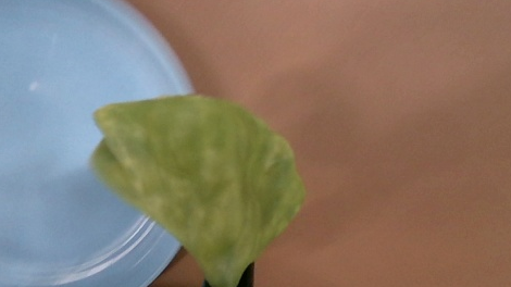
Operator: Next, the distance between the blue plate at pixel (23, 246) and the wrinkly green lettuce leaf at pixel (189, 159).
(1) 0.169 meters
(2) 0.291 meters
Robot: (1)
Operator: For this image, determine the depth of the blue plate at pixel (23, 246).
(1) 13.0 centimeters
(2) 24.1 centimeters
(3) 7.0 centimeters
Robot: (2)
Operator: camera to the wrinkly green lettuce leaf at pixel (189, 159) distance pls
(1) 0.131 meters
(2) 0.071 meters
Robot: (1)
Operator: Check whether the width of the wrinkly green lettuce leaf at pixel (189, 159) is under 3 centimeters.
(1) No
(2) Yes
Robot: (1)
